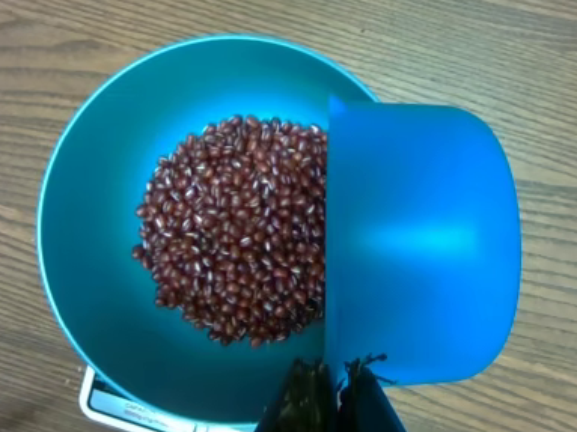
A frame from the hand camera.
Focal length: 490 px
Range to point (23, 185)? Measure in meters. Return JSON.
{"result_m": 0.329}

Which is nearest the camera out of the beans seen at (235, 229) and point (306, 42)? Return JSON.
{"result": "beans seen at (235, 229)"}

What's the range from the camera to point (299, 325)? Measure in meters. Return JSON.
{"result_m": 0.259}

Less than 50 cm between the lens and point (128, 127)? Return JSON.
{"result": true}

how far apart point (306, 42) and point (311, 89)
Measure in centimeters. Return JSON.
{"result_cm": 9.0}

